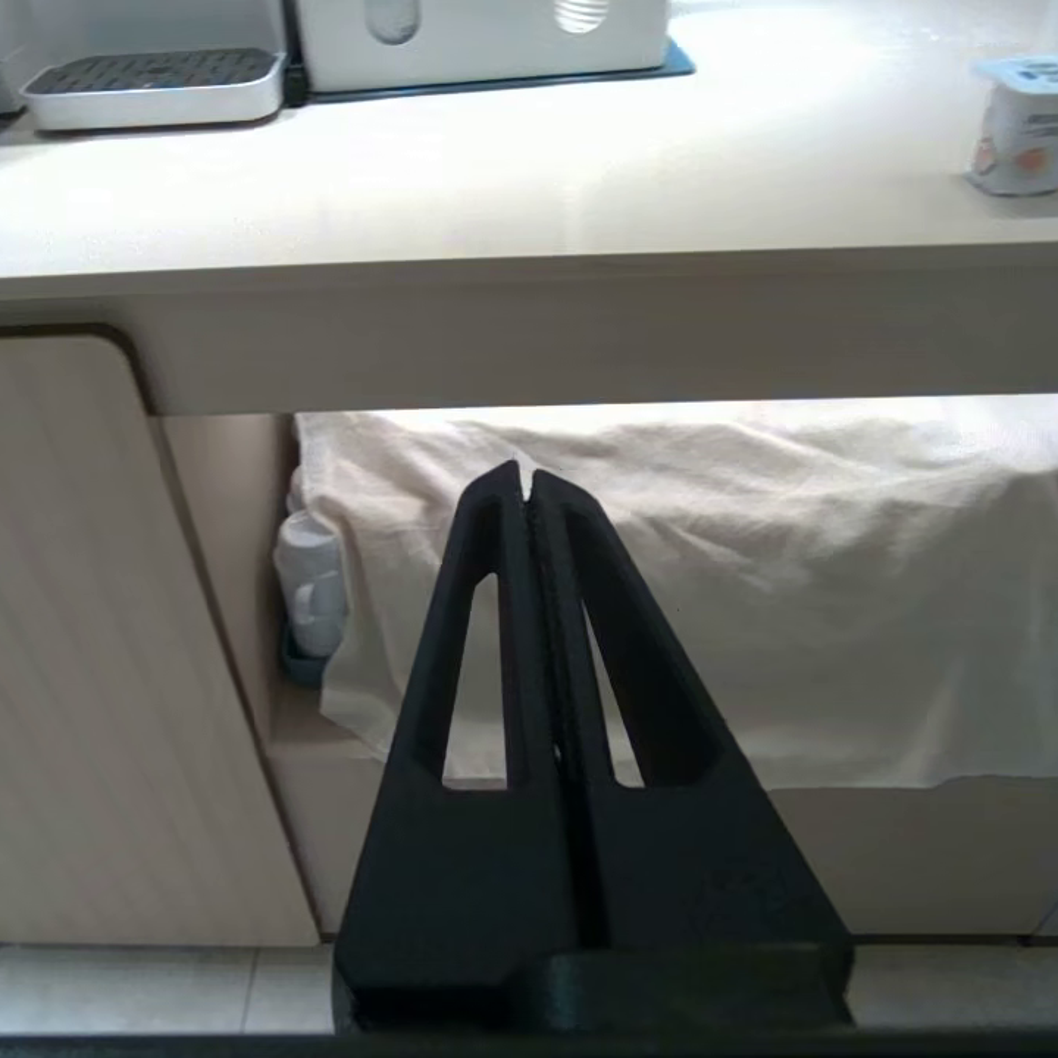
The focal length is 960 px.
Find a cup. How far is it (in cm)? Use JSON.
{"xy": [1032, 124], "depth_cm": 52.4}
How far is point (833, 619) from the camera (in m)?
0.84
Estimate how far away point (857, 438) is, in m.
0.86
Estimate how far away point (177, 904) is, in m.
1.07
